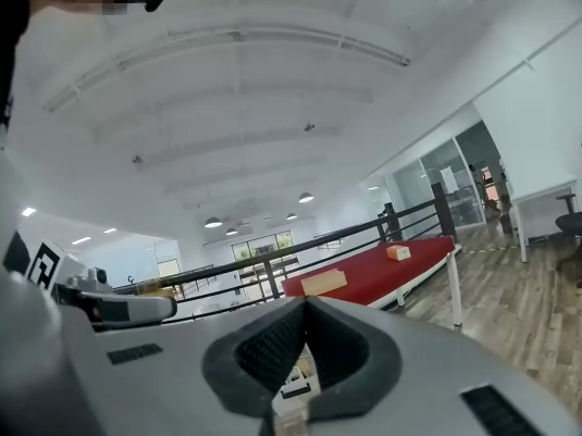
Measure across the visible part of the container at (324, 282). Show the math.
Actual size ≈ 23.9 cm
Edges: (302, 290), (343, 276)
Size in the image = √((343 - 302)² + (290 - 276)²) = 43 px
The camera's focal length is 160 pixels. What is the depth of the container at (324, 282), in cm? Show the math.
Distance = focal length × actual size / size in the image = 160 × 23.9 / 43 = 88.9 cm
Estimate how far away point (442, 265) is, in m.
2.02
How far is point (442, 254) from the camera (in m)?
0.89
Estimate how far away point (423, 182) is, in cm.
439.0
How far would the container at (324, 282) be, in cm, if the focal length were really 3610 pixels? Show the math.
Distance = focal length × actual size / size in the image = 3610 × 23.9 / 43 = 2006.5 cm
